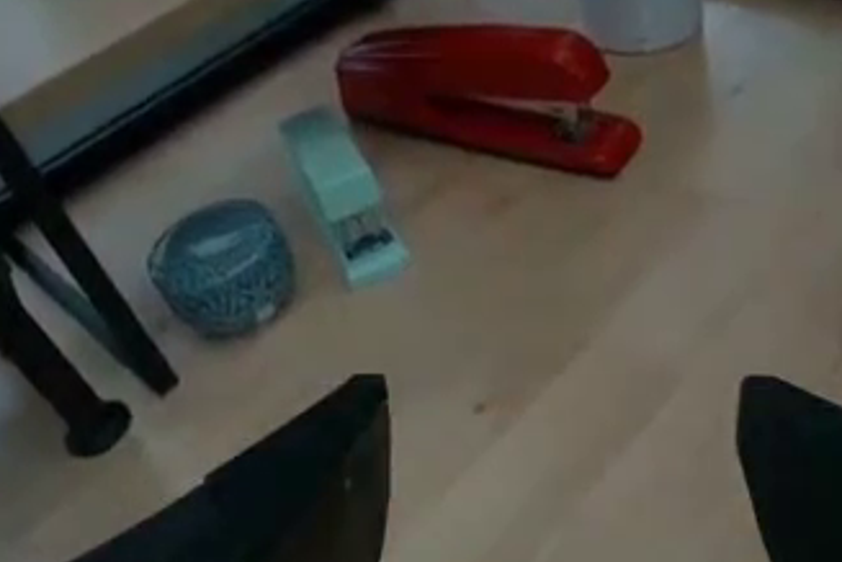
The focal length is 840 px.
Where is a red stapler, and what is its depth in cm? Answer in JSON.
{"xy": [485, 88], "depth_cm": 43.3}
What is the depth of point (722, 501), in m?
0.288
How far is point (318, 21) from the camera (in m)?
0.604
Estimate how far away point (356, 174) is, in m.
0.376
